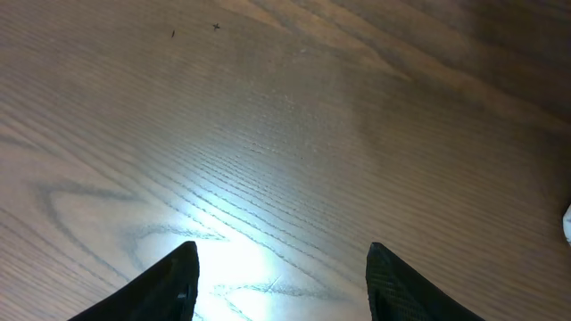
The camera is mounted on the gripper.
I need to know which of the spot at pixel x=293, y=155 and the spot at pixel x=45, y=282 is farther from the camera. spot at pixel x=45, y=282
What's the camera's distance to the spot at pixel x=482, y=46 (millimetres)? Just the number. 212
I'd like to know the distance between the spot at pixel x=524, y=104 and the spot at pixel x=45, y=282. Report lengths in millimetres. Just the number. 441
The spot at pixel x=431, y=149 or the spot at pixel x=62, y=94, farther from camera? spot at pixel x=62, y=94
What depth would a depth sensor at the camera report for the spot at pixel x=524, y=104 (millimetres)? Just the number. 211
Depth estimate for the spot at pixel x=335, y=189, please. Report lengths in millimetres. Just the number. 234
